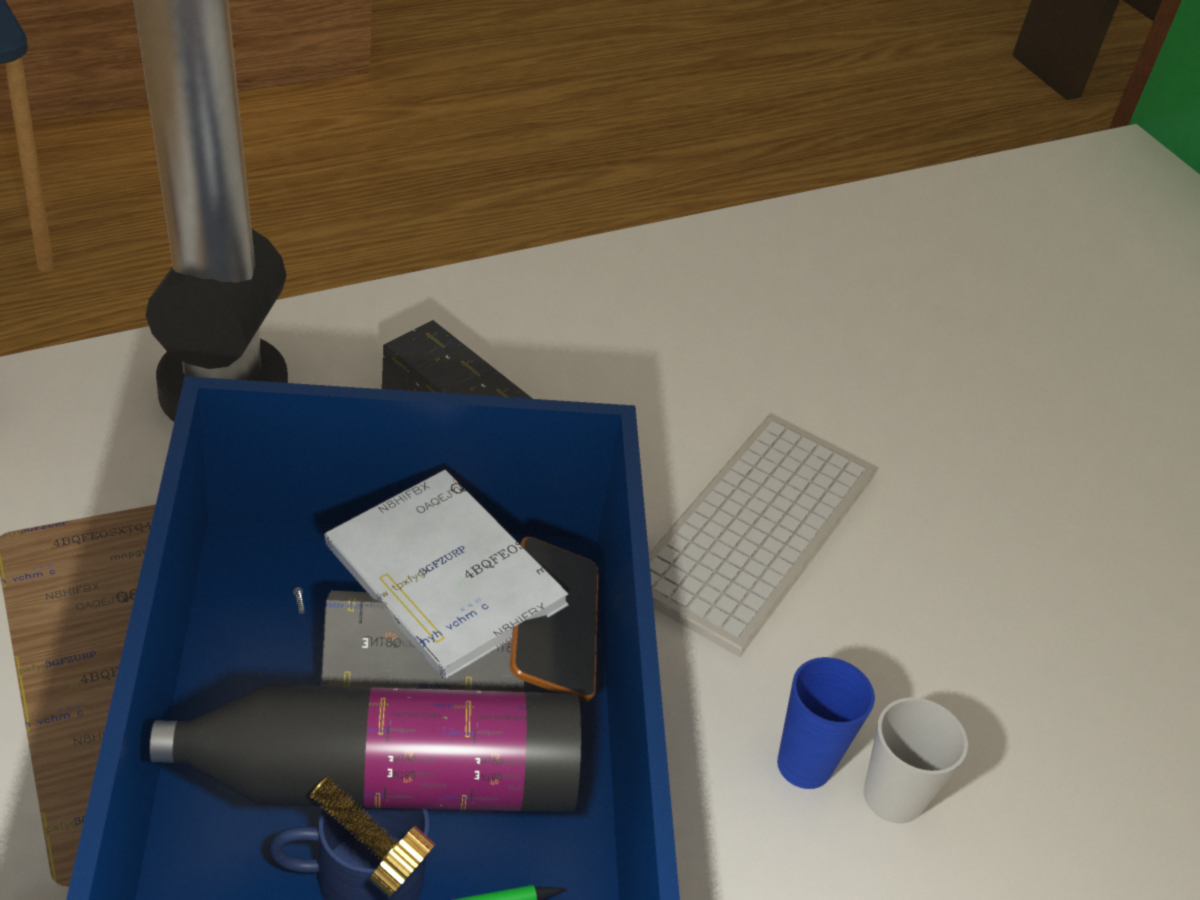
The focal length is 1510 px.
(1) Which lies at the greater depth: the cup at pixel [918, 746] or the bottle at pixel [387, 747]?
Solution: Farther: the cup
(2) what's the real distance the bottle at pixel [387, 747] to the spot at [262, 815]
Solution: They're about 0.19 m apart.
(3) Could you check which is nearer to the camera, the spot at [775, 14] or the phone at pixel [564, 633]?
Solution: The phone at pixel [564, 633], I think.
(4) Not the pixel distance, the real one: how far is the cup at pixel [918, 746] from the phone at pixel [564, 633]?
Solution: roughly 0.32 m
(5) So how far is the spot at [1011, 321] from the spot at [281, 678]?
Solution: Close to 0.99 m.
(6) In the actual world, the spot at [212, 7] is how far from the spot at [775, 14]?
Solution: Estimated: 2.80 m.
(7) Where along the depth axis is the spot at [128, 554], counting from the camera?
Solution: It's roughly 1.39 m from the lens.
